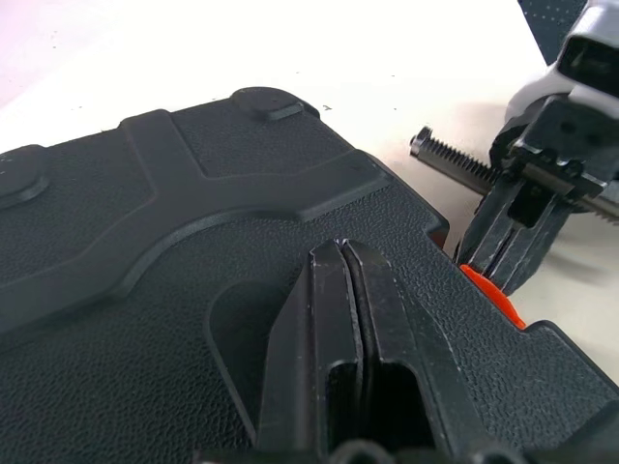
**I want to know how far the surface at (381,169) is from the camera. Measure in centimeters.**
Approximately 12.7 centimeters

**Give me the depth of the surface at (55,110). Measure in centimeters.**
Approximately 22.5 centimeters

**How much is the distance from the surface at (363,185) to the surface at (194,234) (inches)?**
Approximately 2.1 inches

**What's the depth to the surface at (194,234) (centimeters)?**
Approximately 10.8 centimeters

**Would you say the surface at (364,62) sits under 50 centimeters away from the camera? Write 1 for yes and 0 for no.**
1

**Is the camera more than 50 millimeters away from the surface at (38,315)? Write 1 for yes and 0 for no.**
1

